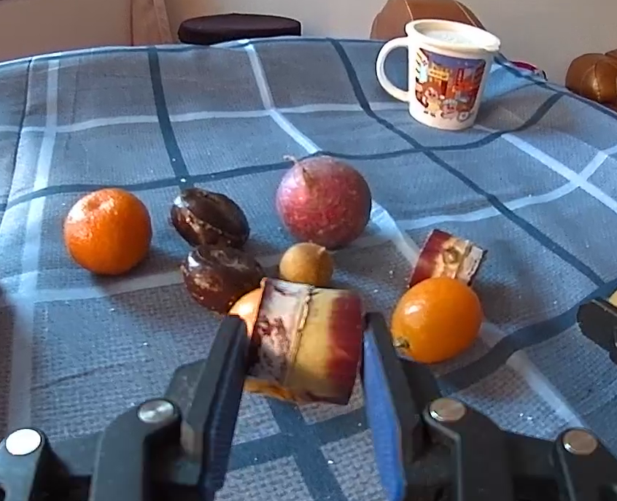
Input: Give me the range from the camera to the checked cloth at x=96, y=123. No need to be exact.
Output: 34cm.
Input: Give me the range from the camera to the oranges at x=109, y=230. No need to be exact.
Output: 20cm.
Input: Give me the range from the camera to the red fruit at x=324, y=203. No need to be exact.
Output: 22cm.
